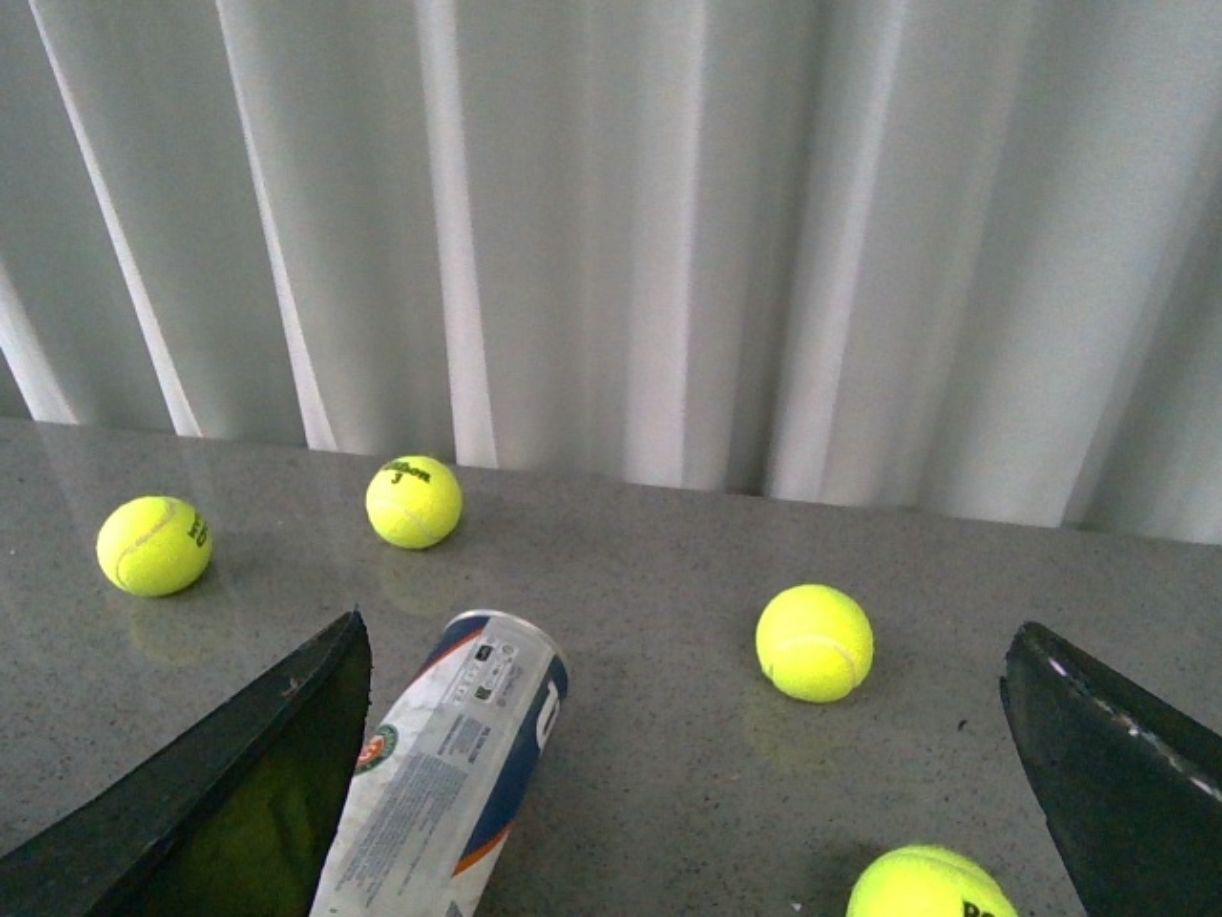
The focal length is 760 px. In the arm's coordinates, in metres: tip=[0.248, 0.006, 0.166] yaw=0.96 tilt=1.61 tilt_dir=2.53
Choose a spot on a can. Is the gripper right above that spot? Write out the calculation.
Can: pixel (451, 784)
Where the gripper would land: below the image
Gap right in the image ≈ -0.078 m
Gap up in the image ≈ 0.134 m
Image right, in the arm's axes = (cos(yaw), sin(yaw)) = (cos(0.96), sin(0.96)) = (0.574, 0.819)
Image up, in the arm's axes = (-sin(yaw), cos(yaw)) = (-0.819, 0.574)
Move = gap right · image right + gap up · image up = -0.078 · (0.574, 0.819) + 0.134 · (-0.819, 0.574) = (-0.155, 0.013) m
Target = tip + move = (0.248, 0.006) + (-0.155, 0.013) = (0.093, 0.019) m
Length of the move = √((-0.155)² + 0.013²) = 0.156 m
Lined up (within 0.02 m)? 0.156 ≥ 0.02, so no
